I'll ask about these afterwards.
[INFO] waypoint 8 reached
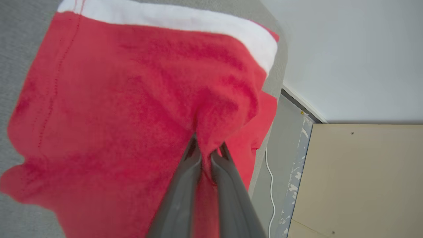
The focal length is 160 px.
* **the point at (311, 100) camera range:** 71.6 cm
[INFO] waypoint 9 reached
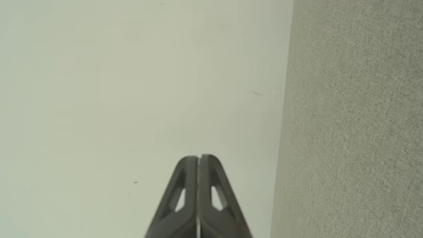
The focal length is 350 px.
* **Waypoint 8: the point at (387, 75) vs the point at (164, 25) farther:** the point at (387, 75)
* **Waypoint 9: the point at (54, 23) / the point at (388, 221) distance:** 45.3 cm
